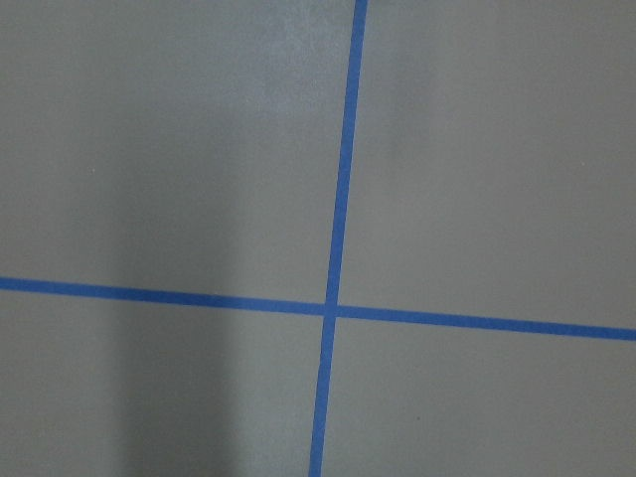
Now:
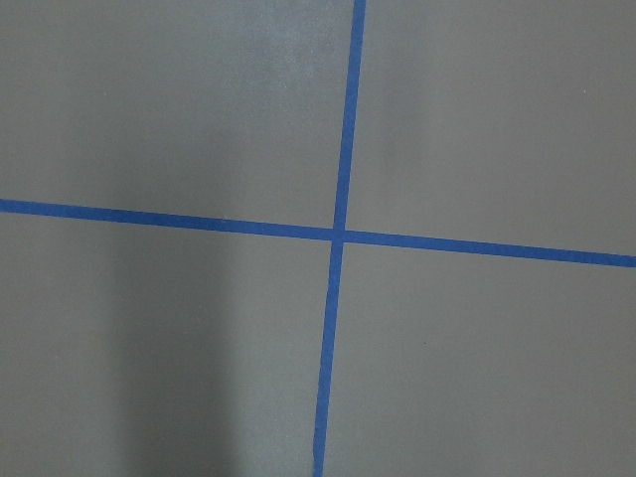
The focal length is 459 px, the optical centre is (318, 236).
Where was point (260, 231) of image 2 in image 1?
[252, 305]
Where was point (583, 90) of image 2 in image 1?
[581, 161]
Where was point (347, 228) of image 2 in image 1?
[339, 302]
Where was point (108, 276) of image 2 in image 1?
[99, 352]
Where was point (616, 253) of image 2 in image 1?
[615, 327]
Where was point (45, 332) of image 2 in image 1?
[35, 408]
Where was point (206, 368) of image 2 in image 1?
[196, 444]
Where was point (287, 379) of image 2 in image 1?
[278, 455]
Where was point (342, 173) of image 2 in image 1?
[335, 247]
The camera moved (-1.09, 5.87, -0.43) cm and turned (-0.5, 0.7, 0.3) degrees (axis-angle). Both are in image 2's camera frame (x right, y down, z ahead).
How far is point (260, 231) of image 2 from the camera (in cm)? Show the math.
Same point in image 1: (252, 305)
Lens distortion: small
With the camera's turn undone = (252, 305) rotated by (0.5, -0.7, -0.3) degrees = (247, 301)
Disparity in y = 301 − 231 = 70 px
Pixels from centre = 301 − 236 = 65 px
Depth = (focal length × move down − pixels from centre × move ahead) / disparity = (459 × 5.87 − 65 × (-0.43)) / 70 = (2694.33 − (-27.95)) / 70 = 2722.28 / 70 = 38.9 cm
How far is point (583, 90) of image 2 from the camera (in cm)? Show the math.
Same point in image 1: (581, 161)
Lens distortion: small
With the camera's turn undone = (581, 161) rotated by (0.5, -0.7, -0.3) degrees = (574, 156)
Disparity in y = 156 − 90 = 66 px
Pixels from centre = 156 − 236 = -80 px
Depth = (focal length × move down − pixels from centre × move ahead) / disparity = (459 × 5.87 − (-80) × (-0.43)) / 66 = (2694.33 − 34.4) / 66 = 2659.93 / 66 = 40.3 cm
